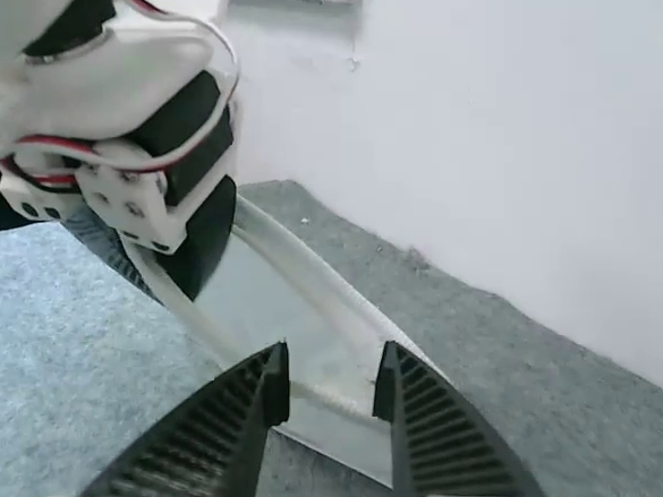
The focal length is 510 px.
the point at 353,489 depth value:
11.4 inches
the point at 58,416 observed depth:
12.8 inches
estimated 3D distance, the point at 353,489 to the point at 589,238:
10.7 inches
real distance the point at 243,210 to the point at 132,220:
2.7 inches
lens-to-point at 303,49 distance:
24.3 inches
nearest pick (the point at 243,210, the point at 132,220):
the point at 132,220
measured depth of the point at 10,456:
11.6 inches
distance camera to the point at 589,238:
16.2 inches
